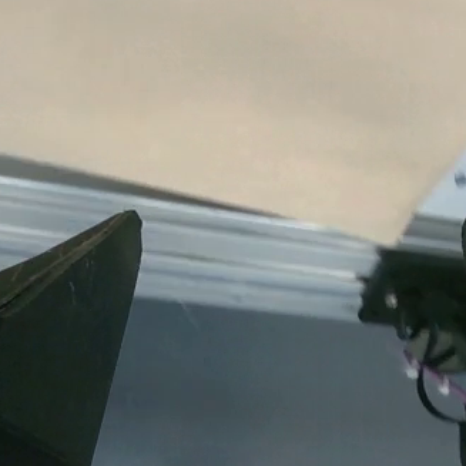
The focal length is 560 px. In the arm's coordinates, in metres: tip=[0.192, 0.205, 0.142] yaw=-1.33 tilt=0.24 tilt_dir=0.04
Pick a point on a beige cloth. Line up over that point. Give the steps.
Beige cloth: at (261, 7)
Spot straight below the gripper: (288, 21)
Offset right in the image ≈ -0.013 m
Offset up in the image ≈ 0.007 m
Image right, in the arm's axes = (cos(yaw), sin(yaw)) = (cos(-1.33), sin(-1.33)) = (0.238, -0.971)
Image up, in the arm's axes = (-sin(yaw), cos(yaw)) = (0.971, 0.238)
Move = offset right × image right + offset up × image up = -0.013 × (0.238, -0.971) + 0.007 × (0.971, 0.238) = (0.004, 0.014) m
New position = tip + move = (0.192, 0.205) + (0.004, 0.014) = (0.196, 0.219) m
Distance to move = √(0.004² + 0.014²) = 0.015 m
Already lined up (within 0.02 m)? 0.015 < 0.02, so yes
